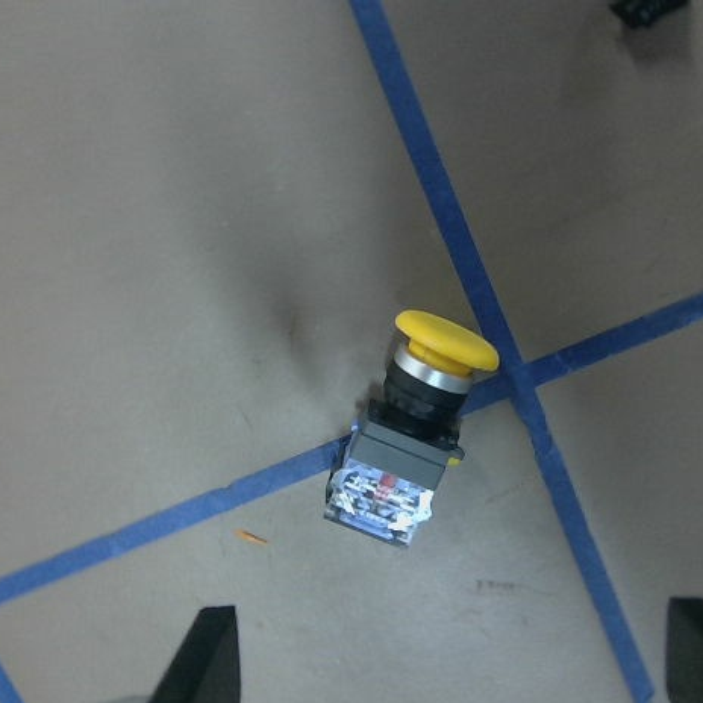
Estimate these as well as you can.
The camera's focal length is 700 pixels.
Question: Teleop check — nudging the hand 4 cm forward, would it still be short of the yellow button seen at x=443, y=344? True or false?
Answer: true

